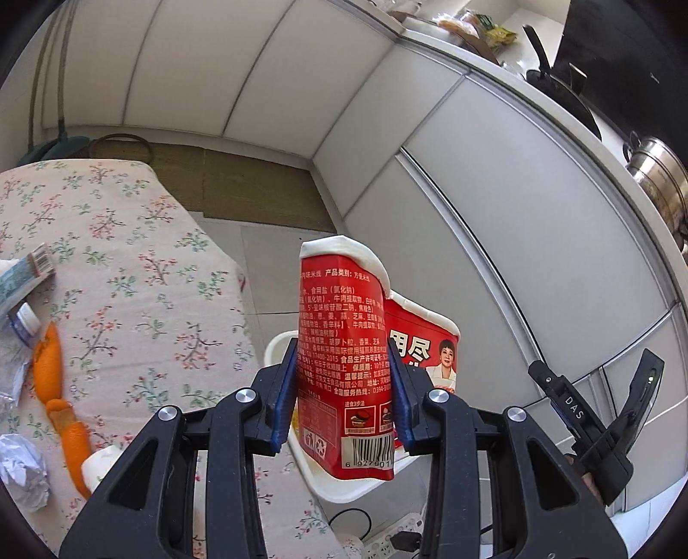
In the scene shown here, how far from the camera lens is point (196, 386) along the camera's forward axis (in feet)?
0.74

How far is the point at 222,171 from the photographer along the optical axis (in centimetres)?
83.8

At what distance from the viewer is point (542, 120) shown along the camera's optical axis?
37.4 centimetres

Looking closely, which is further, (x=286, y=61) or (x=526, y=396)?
(x=286, y=61)

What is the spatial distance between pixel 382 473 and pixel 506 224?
0.55m

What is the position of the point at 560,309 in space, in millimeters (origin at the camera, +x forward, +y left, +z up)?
(383, -418, -54)

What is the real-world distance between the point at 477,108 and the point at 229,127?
82.5cm

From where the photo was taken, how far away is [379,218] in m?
0.77

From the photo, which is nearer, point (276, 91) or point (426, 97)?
point (426, 97)

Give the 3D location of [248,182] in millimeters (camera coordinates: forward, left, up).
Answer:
(885, 349, 365)

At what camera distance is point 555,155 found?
0.37 metres

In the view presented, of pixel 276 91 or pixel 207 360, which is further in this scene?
pixel 276 91

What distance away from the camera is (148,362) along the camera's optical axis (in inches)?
8.22

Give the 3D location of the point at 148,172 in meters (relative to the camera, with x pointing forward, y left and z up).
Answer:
(0.337, 0.336, 0.187)

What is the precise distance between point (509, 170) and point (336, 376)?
1.931 ft

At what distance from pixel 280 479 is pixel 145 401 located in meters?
0.16

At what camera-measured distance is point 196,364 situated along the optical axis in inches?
9.47

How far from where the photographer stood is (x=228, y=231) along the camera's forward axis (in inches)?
28.02

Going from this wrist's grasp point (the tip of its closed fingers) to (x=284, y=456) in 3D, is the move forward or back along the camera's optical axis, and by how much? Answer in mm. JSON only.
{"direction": "forward", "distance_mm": 101}

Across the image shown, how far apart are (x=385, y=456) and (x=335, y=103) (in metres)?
1.09

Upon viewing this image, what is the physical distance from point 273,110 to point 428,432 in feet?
3.42

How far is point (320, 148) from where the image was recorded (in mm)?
1029

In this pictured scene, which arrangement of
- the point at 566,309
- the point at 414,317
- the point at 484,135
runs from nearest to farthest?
1. the point at 414,317
2. the point at 566,309
3. the point at 484,135

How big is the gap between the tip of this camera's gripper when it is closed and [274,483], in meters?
0.20

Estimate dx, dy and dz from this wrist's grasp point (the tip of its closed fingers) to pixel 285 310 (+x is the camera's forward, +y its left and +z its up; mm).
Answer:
(546, 151, -41)

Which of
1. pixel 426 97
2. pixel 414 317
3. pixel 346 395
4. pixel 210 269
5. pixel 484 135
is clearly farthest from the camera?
pixel 426 97

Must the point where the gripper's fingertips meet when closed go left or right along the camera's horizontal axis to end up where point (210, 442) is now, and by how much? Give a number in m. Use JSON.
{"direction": "left", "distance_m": 0.034}
